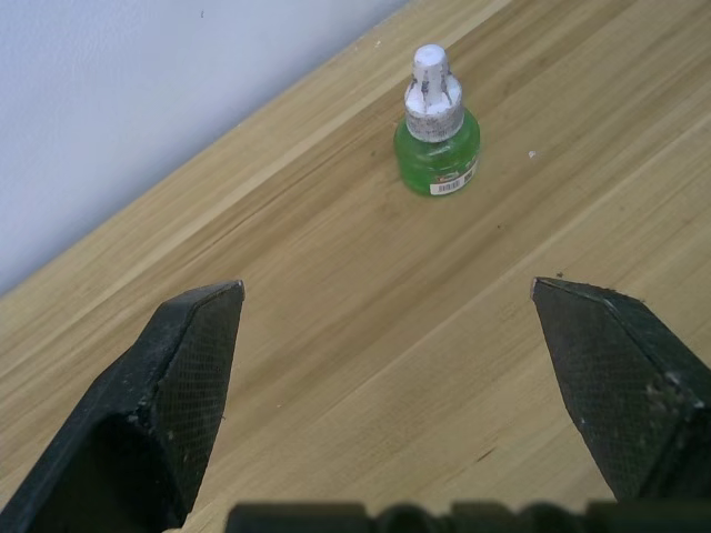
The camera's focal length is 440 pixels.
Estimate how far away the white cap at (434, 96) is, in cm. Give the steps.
Physical span ≈ 4.2 cm
Endpoints: (434, 44), (434, 141)
Span in the image = 141 - 44 = 97 px
Depth = focal length × physical span / span in the image = 440 × 4.2 / 97 = 19.1 cm
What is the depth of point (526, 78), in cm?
26.7
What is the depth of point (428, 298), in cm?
22.8
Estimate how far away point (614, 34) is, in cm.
26.3
